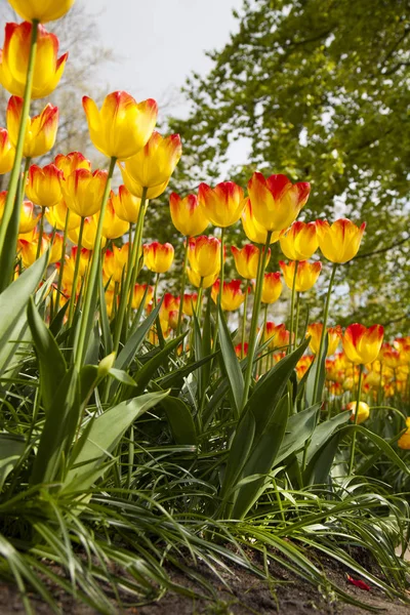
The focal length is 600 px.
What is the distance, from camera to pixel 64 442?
42.5 inches

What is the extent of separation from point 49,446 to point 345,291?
971 centimetres

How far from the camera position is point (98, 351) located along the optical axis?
1653mm

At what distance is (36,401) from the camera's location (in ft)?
3.99

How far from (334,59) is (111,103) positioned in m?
8.46

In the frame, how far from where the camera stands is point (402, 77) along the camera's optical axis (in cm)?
774

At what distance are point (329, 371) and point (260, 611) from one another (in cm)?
242

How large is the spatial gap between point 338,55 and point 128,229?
7.75 meters

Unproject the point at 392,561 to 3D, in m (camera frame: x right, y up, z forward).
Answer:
(0.50, -0.67, 1.59)

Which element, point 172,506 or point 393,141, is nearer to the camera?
point 172,506

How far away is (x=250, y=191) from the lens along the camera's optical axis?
1472 mm

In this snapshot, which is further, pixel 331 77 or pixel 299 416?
pixel 331 77

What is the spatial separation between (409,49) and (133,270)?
836 cm

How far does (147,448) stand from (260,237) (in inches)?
24.8

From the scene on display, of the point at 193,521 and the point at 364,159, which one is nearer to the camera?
the point at 193,521

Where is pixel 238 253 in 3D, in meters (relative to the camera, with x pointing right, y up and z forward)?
(0.12, 0.19, 2.16)

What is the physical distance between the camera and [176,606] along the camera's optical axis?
1.05 metres

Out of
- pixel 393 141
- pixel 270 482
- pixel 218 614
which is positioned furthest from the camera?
pixel 393 141

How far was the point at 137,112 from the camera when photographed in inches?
48.3

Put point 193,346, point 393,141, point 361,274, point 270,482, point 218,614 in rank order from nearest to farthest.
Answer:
1. point 218,614
2. point 270,482
3. point 193,346
4. point 393,141
5. point 361,274

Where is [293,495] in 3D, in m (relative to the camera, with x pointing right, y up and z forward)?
(0.26, -0.56, 1.79)

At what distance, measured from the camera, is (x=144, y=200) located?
147 cm

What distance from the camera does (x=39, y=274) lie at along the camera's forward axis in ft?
4.09
